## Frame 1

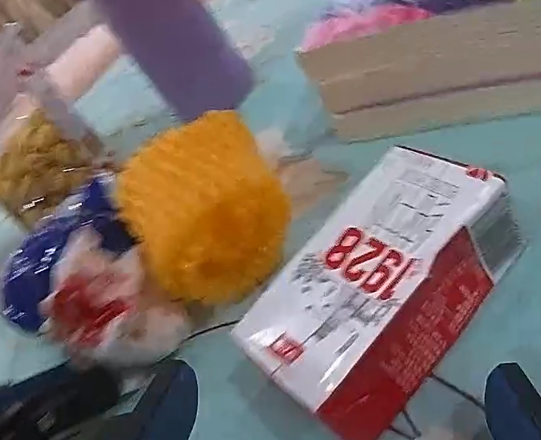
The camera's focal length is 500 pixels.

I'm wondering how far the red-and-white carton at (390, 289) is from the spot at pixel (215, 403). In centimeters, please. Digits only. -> 8.4
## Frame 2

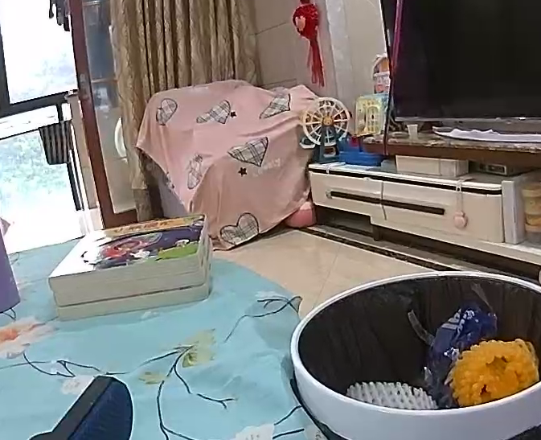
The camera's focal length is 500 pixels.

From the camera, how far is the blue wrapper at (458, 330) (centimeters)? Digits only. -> 35.8
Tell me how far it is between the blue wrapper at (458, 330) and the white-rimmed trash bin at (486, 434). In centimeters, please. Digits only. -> 14.6
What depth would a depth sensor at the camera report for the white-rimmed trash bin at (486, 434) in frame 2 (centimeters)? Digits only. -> 21.8
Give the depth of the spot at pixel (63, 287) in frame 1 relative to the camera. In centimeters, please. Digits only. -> 17.8
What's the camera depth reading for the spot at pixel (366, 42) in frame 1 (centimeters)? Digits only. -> 19.3
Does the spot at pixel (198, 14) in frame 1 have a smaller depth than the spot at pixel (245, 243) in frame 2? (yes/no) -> yes
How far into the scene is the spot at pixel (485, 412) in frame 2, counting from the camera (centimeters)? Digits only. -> 21.7
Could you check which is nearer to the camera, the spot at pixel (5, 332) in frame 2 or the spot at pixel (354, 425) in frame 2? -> spot at pixel (354, 425) in frame 2
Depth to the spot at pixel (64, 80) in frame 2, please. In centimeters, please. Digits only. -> 375.8
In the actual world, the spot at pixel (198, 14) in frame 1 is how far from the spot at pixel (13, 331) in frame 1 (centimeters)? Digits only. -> 24.6
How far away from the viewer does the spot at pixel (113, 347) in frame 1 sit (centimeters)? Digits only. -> 17.1
